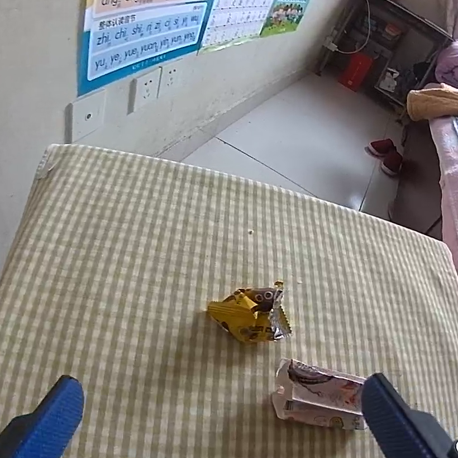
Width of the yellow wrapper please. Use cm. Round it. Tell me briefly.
About 6 cm across.
